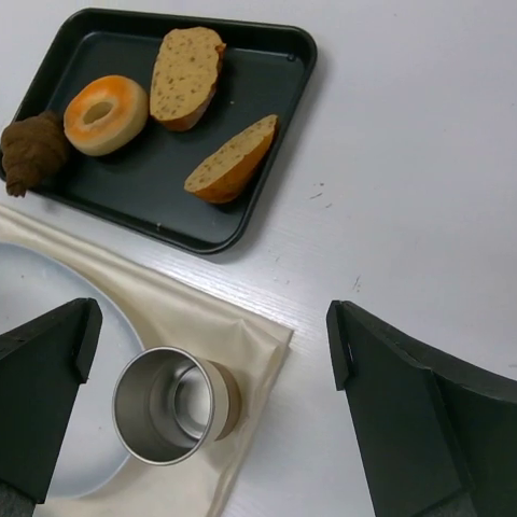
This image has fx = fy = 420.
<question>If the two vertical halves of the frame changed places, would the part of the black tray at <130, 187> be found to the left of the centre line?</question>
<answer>No.</answer>
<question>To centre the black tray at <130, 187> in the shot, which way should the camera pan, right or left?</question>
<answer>Left.</answer>
